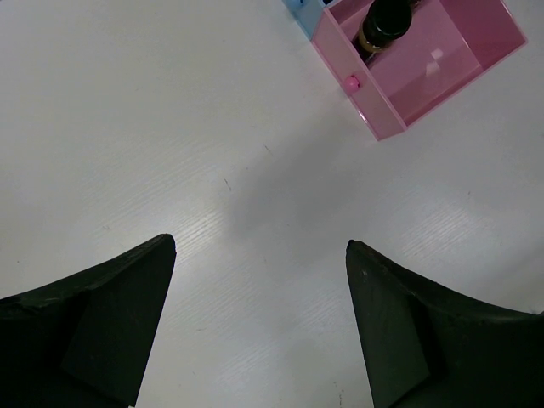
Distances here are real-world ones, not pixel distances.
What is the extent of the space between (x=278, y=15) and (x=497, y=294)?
0.453 m

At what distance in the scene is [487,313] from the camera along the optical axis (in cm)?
6.7

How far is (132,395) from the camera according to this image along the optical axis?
4.27 inches

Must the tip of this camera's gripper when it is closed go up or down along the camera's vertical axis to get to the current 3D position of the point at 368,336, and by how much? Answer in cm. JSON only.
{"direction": "down", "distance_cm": 2.8}

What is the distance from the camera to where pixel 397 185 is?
1.377ft

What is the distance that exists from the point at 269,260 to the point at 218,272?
6.5 cm

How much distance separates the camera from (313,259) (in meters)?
0.416

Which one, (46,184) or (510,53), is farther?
(46,184)

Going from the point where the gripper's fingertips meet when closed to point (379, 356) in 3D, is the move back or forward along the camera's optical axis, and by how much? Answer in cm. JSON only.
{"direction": "back", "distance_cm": 4.7}

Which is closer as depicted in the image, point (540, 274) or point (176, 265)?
point (176, 265)

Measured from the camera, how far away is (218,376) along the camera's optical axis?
0.412 meters

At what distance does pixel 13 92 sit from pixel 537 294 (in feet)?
2.306

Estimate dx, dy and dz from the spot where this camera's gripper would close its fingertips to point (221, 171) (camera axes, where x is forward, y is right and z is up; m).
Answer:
(0.256, -0.055, 0.060)

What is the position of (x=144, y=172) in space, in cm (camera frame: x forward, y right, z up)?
(39.9, -15.3, 4.1)

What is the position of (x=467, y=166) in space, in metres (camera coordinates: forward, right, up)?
(0.425, 0.251, 0.053)

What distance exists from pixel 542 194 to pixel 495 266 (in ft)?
0.372

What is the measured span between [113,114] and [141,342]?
35.1 centimetres

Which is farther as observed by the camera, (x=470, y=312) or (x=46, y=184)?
(x=46, y=184)

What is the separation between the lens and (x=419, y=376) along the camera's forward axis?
0.245 ft

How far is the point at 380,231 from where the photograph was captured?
0.420 metres

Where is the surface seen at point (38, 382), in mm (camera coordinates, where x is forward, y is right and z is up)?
(68, -48, -36)

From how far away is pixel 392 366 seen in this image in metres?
0.092

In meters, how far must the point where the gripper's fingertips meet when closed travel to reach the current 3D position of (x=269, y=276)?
0.272

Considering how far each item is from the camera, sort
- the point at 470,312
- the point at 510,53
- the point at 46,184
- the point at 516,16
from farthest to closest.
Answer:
the point at 516,16, the point at 46,184, the point at 510,53, the point at 470,312

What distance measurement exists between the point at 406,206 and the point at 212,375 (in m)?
0.322

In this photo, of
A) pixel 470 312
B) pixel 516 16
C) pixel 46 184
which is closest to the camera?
pixel 470 312

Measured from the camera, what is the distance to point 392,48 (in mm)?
411
